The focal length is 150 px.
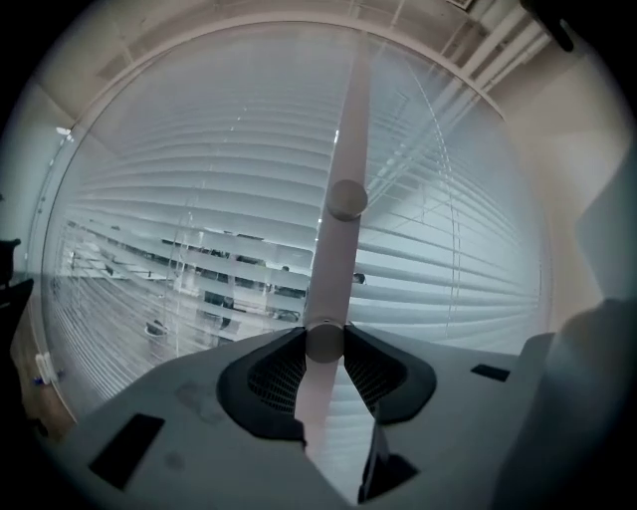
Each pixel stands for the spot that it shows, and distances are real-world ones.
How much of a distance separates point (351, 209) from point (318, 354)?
4.18 inches

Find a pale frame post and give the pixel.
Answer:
[343, 129]

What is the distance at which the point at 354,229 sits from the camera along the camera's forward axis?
0.111m

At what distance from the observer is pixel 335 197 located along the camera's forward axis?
0.105 meters

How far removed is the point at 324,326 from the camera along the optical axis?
0.098 metres

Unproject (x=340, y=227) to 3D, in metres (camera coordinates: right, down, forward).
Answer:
(0.015, -0.021, 0.111)

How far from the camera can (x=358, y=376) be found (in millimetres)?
77

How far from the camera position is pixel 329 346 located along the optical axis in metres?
0.095

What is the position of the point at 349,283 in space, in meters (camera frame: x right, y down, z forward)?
(0.022, 0.021, 0.109)

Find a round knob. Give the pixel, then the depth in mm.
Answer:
(323,343), 95 mm

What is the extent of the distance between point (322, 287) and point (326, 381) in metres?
0.079

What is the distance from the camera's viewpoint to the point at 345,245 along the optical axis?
111 mm

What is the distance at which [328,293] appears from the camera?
0.108 m

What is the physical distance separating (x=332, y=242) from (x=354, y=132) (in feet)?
0.370

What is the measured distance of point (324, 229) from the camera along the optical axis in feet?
0.362
